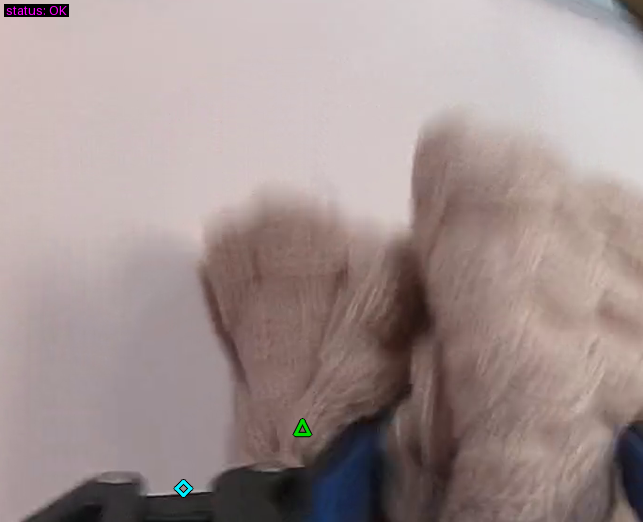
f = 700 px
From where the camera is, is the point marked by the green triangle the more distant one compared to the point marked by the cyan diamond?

no

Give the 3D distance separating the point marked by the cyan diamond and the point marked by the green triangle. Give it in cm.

5.2 cm

